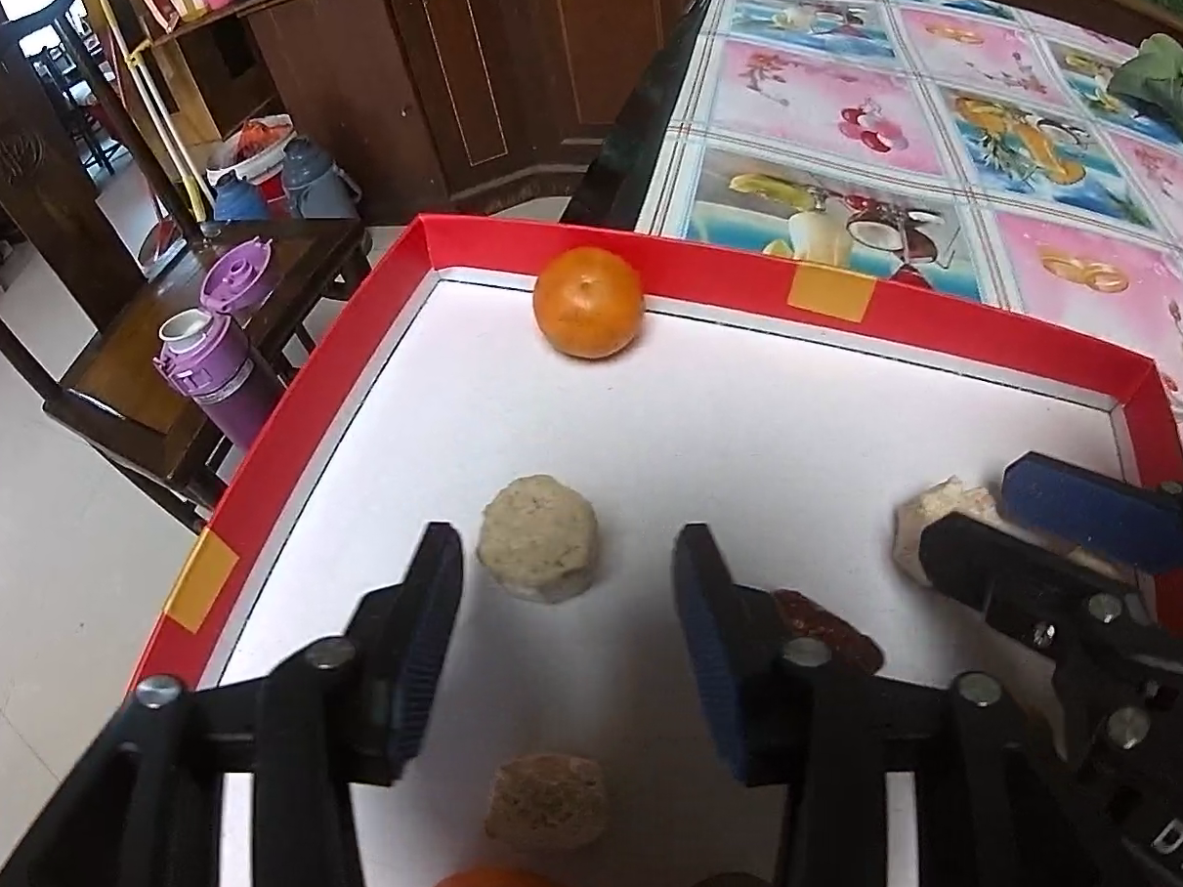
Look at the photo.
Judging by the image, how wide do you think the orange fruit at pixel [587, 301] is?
3.1 cm.

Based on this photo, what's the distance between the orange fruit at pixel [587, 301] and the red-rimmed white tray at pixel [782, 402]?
6.2 cm.

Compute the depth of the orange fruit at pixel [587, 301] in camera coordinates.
16.3 cm.

